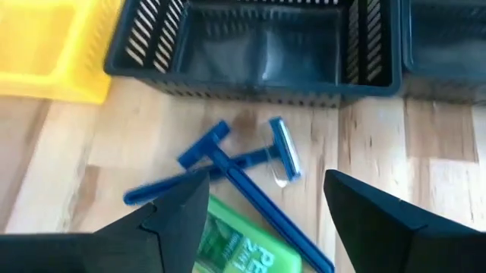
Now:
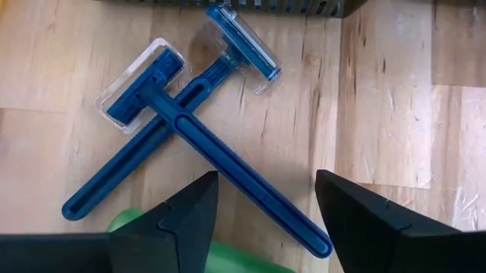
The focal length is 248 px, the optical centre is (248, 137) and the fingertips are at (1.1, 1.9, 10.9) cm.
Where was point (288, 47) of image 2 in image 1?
[300, 128]
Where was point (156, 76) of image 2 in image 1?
[212, 137]
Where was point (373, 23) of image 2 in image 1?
[362, 111]
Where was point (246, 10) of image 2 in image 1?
[271, 103]
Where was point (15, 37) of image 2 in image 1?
[112, 118]
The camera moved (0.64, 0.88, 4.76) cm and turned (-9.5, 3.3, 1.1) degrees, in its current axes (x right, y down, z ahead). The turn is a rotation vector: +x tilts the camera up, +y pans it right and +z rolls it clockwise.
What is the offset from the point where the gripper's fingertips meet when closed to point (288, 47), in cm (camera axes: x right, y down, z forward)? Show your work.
Same point in image 1: (300, 128)
Lens distortion: small
Corrected for the turn = (300, 128) rotated by (9.5, -3.3, -1.1) degrees = (286, 86)
Disparity in y = 86 - 47 = 39 px
Pixels from centre = 86 - 137 = -51 px
Depth = (focal length * move down - pixels from centre * move ahead) / disparity = (248 * 0.88 - (-51) * 4.76) / 39 = (218.24 - (-242.76)) / 39 = 461 / 39 = 11.8 cm
Right of the camera = (x - centre x) * depth / focal length = (288 - 248) * 11.8 / 248 = 1.9 cm
Down from the camera = (y - centre y) * depth / focal length = (47 - 137) * 11.8 / 248 = -4.3 cm
From the fingertips = (right, down, depth) - fingertips = (1.9, -4.3, 11.8) - (1.1, 1.9, 10.9) = (0.8, -6.2, 0.9) cm
If I closed now, would that point be between the fingertips? no
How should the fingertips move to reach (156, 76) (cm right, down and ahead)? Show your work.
Same point in image 1: (212, 137)
Lens distortion: small
Corrected for the turn = (212, 137) rotated by (9.5, -3.3, -1.1) degrees = (196, 96)
Disparity in x = 196 - 156 = 40 px
Pixels from centre = 196 - 248 = -52 px
Depth = (focal length * move right - pixels from centre * move ahead) / disparity = (248 * 0.64 - (-52) * 4.76) / 40 = (158.72 - (-247.52)) / 40 = 406.24 / 40 = 10.2 cm
Right of the camera = (x - centre x) * depth / focal length = (156 - 248) * 10.2 / 248 = -3.8 cm
Down from the camera = (y - centre y) * depth / focal length = (76 - 137) * 10.2 / 248 = -2.5 cm
From the fingertips = (right, down, depth) - fingertips = (-3.8, -2.5, 10.2) - (1.1, 1.9, 10.9) = (-4.9, -4.4, -0.7) cm
If I closed now, would that point be between the fingertips? no
